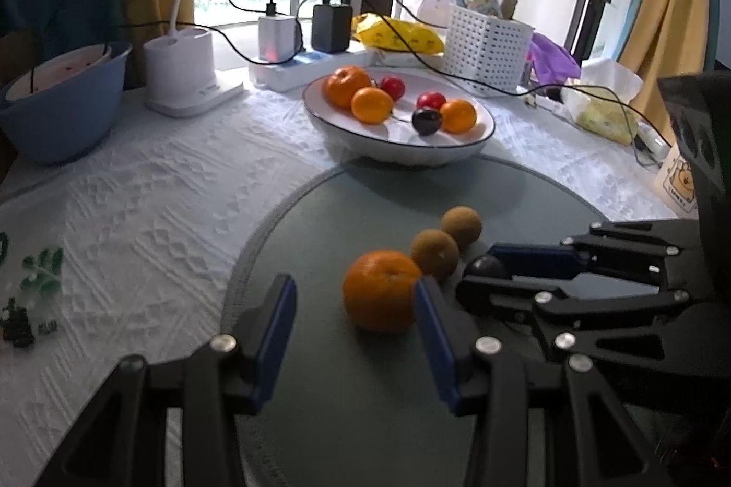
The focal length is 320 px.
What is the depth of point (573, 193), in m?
0.25
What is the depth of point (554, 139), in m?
0.34
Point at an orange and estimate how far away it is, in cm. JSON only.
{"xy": [381, 290], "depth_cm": 12.8}
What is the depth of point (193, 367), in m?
0.07
